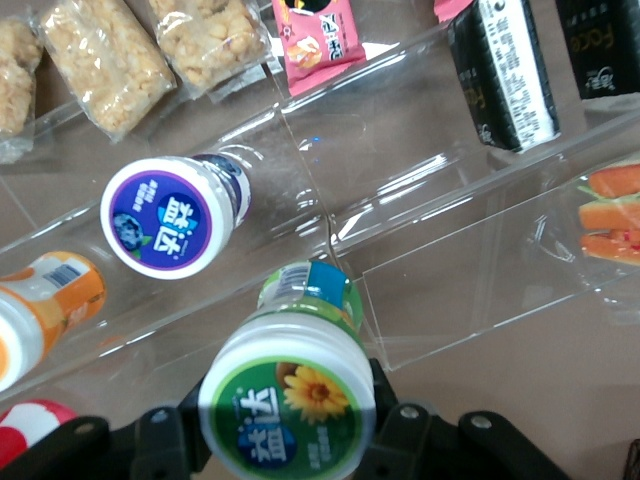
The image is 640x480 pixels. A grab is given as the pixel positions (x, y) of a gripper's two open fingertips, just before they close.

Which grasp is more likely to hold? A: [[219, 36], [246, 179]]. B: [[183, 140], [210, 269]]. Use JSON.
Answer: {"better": "B", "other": "finger_hits_object"}

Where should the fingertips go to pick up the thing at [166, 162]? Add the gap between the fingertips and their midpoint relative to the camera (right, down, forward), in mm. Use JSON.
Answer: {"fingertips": [[147, 139], [222, 274]], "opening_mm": 77, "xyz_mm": [-71, -16, 196]}

